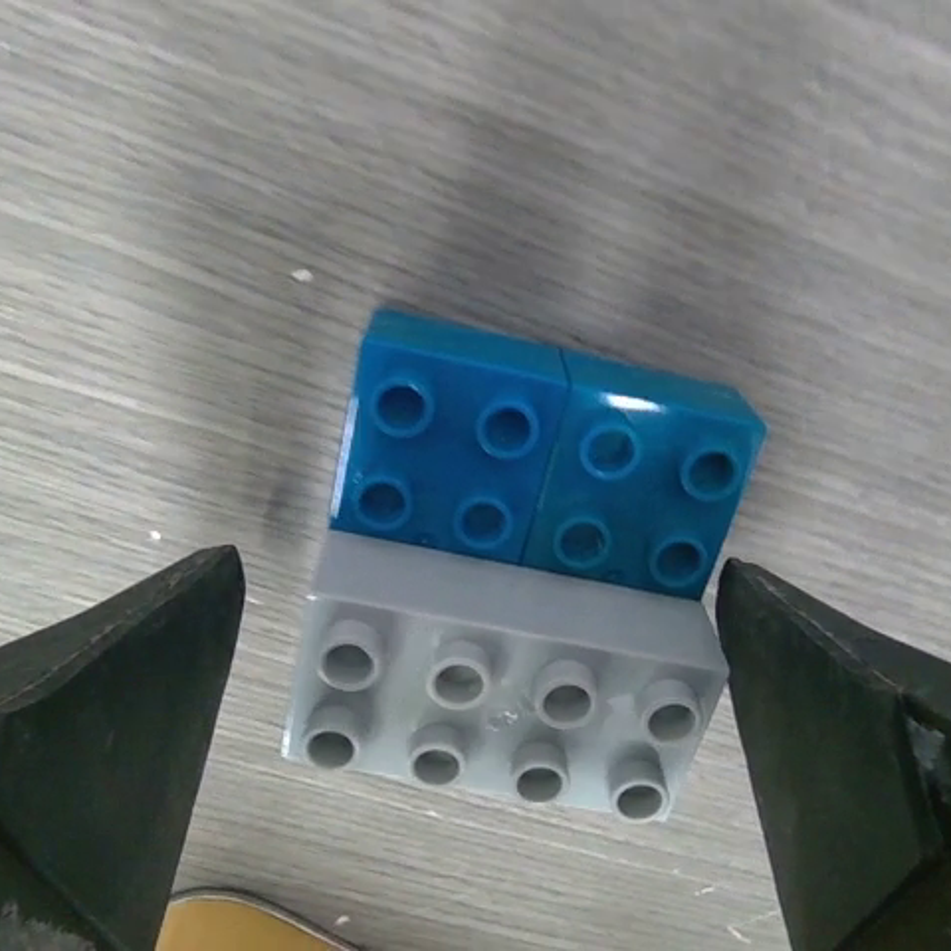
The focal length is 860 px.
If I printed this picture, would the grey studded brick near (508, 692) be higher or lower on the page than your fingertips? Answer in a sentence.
In the picture, the grey studded brick near (508, 692) appears lower than the fingertips.

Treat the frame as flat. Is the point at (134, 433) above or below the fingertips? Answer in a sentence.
The point at (134, 433) appears above the fingertips in the frame.

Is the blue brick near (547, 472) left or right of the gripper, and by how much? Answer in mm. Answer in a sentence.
Seen from the wrist camera, the blue brick near (547, 472) is offset from the fingertips by 12 millimeters right.

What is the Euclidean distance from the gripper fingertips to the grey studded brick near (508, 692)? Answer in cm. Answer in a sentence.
From the fingertips, the distance to the grey studded brick near (508, 692) comes to 2.5 centimeters.

